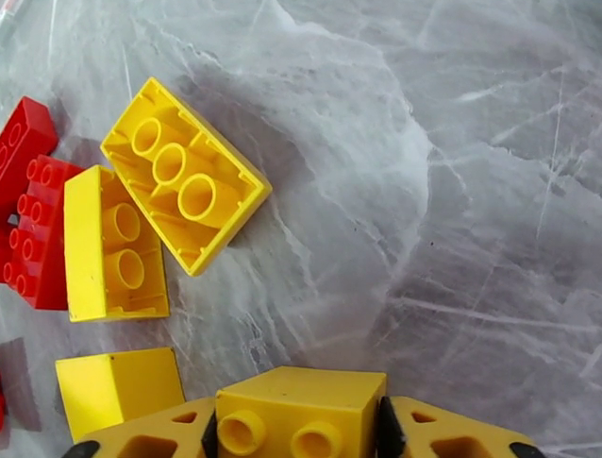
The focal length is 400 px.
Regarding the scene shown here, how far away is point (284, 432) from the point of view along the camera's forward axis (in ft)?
0.24

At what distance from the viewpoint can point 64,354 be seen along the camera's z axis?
0.15 metres

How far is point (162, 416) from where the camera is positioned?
0.08m

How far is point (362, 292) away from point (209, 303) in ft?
0.17

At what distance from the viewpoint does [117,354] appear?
103 mm

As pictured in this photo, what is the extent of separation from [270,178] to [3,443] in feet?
0.83

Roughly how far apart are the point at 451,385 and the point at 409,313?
2.4 cm

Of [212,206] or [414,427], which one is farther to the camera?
[212,206]

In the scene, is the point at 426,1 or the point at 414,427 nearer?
the point at 414,427

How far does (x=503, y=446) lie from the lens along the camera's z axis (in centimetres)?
6.2

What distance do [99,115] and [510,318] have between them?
0.604ft

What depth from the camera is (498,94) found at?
0.10m

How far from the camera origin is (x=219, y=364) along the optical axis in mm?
123

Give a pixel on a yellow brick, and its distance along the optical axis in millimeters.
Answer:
(300, 423), 72 millimeters

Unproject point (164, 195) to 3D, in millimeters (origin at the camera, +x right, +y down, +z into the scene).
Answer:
(-41, -10, 114)

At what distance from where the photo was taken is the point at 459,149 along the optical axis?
4.17 inches

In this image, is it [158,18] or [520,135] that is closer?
[520,135]

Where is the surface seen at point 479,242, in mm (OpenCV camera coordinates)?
(48, 4, 100)
